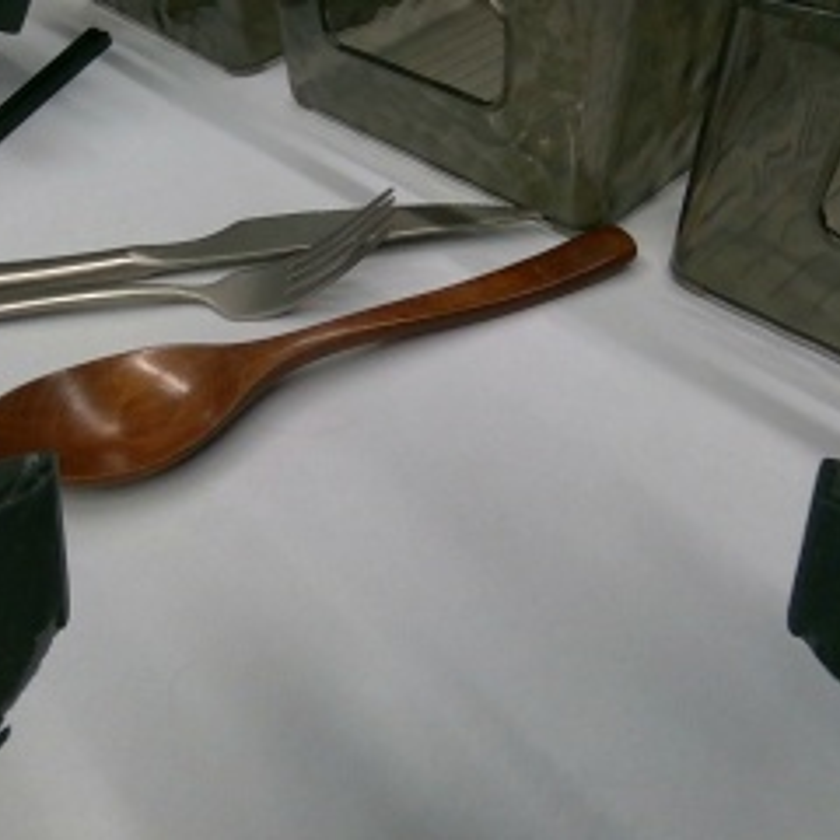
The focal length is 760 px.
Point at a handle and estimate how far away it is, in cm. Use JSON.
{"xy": [547, 274], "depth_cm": 21.2}
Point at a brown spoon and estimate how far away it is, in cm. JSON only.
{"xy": [131, 411], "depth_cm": 19.0}
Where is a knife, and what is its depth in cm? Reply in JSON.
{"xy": [264, 236], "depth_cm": 24.0}
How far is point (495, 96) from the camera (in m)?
0.223
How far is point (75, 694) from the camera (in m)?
0.153
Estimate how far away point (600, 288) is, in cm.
21.3
